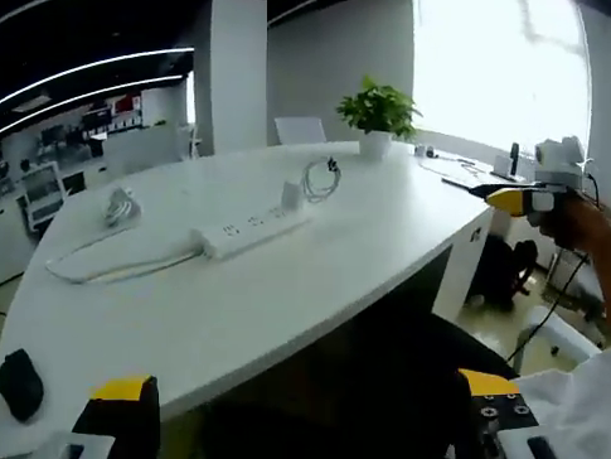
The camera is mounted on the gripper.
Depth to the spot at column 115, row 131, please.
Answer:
The depth is 4077 millimeters.
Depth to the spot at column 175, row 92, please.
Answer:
The depth is 4661 millimeters.
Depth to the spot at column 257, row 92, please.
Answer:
The depth is 2811 millimeters.
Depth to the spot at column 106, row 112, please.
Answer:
The depth is 3693 millimeters.
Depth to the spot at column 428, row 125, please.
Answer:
The depth is 2149 millimeters.
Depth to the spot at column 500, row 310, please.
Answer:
The depth is 1286 millimeters.
